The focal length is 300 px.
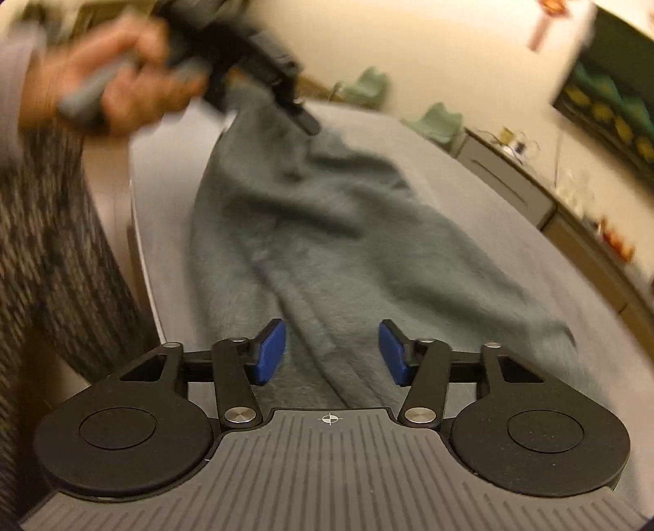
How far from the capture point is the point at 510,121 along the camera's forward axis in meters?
1.452

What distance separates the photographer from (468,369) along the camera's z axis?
0.276 feet

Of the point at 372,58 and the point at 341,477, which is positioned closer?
the point at 341,477

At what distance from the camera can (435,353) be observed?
0.289ft

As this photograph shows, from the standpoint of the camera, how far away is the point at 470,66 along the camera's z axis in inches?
60.23

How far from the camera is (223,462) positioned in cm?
4.7

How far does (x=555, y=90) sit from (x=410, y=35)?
1.199 metres

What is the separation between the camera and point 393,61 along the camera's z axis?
6.468 ft

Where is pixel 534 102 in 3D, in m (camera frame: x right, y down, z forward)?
(1.183, -0.978, 1.291)

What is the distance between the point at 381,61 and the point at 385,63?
0.157 feet

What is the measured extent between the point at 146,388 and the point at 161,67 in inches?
8.74

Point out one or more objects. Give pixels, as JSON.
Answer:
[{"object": "grey knitted garment", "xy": [327, 228]}]

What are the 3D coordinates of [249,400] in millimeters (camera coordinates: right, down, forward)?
(-20, 31, 65)

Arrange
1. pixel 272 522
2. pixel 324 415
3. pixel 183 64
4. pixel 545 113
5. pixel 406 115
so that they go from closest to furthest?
pixel 272 522, pixel 324 415, pixel 183 64, pixel 545 113, pixel 406 115

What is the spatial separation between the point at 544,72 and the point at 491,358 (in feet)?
6.568

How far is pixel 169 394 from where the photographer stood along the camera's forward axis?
0.204ft

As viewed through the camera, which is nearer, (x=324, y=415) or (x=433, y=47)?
(x=324, y=415)

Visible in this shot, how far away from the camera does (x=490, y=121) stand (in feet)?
5.100
